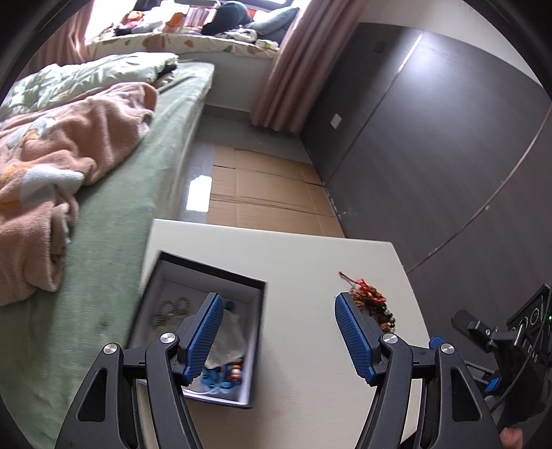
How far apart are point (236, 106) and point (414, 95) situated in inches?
49.00

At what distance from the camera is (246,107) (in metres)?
1.393

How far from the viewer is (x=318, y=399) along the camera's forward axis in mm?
183

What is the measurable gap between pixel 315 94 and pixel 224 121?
708mm

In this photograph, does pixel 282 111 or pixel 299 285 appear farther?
pixel 282 111

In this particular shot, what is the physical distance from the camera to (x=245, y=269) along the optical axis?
255 mm

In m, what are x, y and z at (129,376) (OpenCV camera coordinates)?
(-0.059, 0.054, 0.056)

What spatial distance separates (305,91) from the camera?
123.6cm

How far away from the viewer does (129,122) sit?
0.884 feet

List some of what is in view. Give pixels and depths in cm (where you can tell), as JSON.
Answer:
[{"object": "open black box", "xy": [255, 349], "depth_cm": 15.3}, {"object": "green bed", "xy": [114, 221], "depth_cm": 21.6}, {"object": "silver chain", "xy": [171, 309]}, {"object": "dark wall panel", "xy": [431, 155], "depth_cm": 58.7}, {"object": "pink blanket", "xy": [52, 145]}, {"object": "red-brown bead bracelet", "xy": [371, 301]}]

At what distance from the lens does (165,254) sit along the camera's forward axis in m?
0.168

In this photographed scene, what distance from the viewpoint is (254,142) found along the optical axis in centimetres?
132.7

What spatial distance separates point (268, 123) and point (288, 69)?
0.438 m

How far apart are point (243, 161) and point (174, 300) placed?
109.3 cm

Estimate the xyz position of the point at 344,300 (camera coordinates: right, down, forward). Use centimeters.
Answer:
(3.5, 3.2, 10.5)

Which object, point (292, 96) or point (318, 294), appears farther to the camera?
point (292, 96)

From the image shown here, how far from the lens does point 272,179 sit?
113.5 cm

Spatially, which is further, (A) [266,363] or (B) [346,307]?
(A) [266,363]
